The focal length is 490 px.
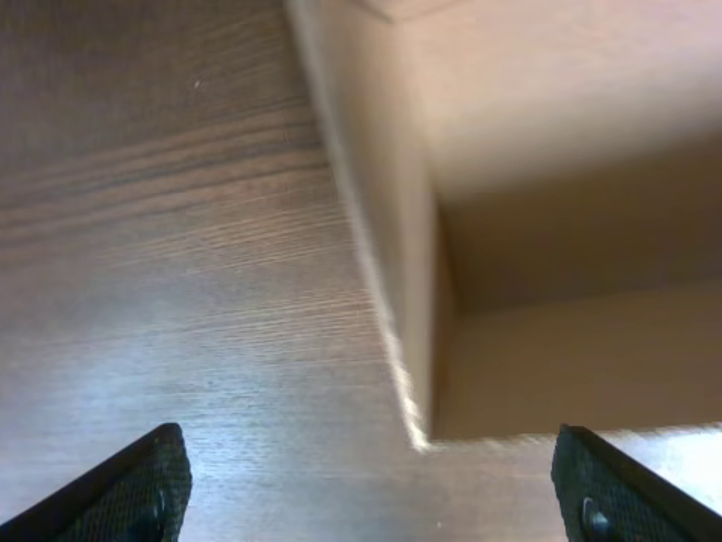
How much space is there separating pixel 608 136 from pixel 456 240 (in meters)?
0.075

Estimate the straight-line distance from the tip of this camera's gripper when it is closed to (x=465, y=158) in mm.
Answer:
149

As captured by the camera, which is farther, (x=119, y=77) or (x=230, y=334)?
(x=230, y=334)

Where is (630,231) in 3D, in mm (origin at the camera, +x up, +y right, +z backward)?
(17, 114, -202)

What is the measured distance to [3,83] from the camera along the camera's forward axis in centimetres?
26.6

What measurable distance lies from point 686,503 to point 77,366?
0.353 m

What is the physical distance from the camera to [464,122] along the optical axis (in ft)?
0.675

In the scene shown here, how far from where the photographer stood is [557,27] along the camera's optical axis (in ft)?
0.602

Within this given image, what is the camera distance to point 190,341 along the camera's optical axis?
292mm

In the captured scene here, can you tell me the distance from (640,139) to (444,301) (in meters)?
0.102

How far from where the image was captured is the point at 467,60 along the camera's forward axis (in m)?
0.197

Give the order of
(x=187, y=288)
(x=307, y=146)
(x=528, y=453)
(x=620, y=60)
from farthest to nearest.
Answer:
(x=187, y=288) → (x=528, y=453) → (x=307, y=146) → (x=620, y=60)

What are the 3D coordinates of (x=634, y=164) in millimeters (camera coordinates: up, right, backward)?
(43, 110, -193)

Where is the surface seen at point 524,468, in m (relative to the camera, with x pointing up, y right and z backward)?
(-0.105, 0.087, -0.257)

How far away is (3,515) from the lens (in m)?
0.418

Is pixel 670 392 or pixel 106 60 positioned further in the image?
pixel 106 60

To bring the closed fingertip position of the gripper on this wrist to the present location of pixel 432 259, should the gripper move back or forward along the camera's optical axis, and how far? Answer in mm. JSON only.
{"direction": "forward", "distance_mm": 109}

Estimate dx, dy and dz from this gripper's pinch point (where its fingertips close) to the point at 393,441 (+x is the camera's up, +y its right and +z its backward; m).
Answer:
(-0.062, 0.016, -0.180)

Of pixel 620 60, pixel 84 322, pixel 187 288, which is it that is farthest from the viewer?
pixel 84 322

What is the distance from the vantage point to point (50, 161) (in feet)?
0.905

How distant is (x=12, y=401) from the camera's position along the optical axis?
36.1 centimetres

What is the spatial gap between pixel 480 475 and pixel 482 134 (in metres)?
0.181

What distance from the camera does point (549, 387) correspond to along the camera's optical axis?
17.0 cm

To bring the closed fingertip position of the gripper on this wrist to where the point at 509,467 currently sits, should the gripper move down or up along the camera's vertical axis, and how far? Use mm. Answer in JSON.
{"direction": "down", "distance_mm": 71}

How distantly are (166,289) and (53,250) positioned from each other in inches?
3.09

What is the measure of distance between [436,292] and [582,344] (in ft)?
0.198

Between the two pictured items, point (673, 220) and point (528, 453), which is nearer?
point (673, 220)
